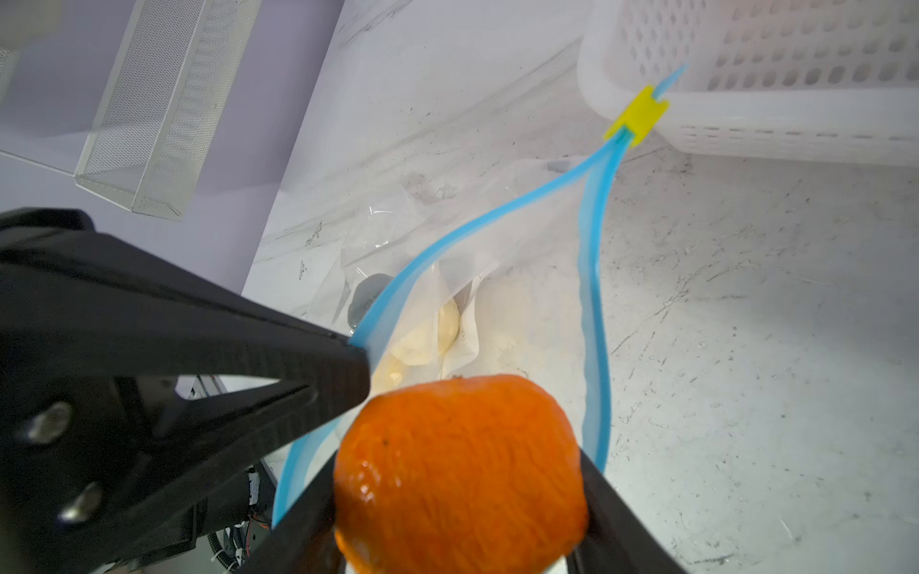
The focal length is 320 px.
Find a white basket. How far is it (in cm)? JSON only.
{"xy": [158, 64], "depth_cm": 45.3}
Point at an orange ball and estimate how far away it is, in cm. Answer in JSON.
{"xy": [461, 483], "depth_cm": 6.4}
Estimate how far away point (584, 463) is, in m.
0.08
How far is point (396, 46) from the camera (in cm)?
46.8
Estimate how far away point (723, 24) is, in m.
0.22
